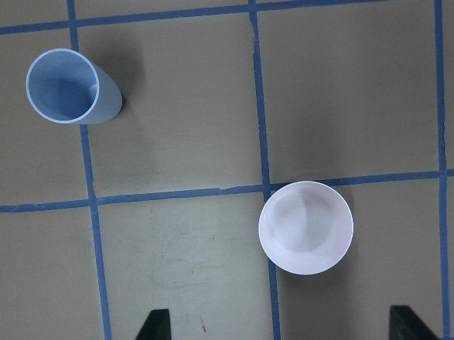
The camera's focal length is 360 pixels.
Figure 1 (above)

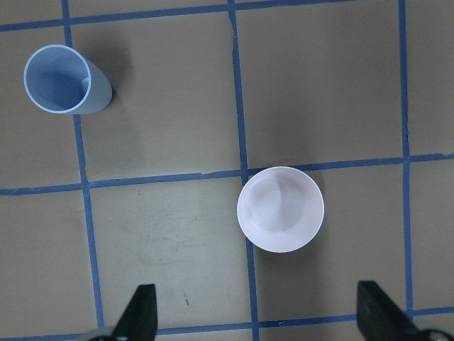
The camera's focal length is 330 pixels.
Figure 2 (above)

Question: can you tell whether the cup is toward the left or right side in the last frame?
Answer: left

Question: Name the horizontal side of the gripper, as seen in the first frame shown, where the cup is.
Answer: left

